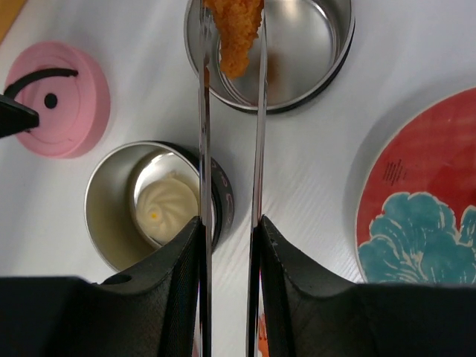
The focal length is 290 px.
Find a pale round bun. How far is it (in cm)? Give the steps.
Position in the image: (167, 209)
Endpoints: (142, 229), (187, 186)
Apparent span = √((187 − 142)² + (229 − 186)²) = 62 px
Actual span ≈ 5.6 cm
Distance = focal length × actual span ÷ apparent span = 290 × 5.6 ÷ 62 = 26.2 cm
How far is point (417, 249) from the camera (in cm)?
23.1
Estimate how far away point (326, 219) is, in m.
0.26
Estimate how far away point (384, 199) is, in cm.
22.8
